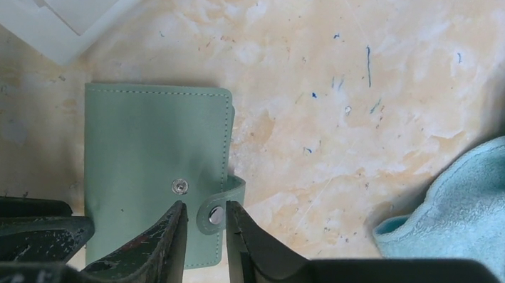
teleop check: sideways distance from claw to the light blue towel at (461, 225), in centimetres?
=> right by 16.7 centimetres
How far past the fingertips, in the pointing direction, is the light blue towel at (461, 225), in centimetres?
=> around 1.7 centimetres
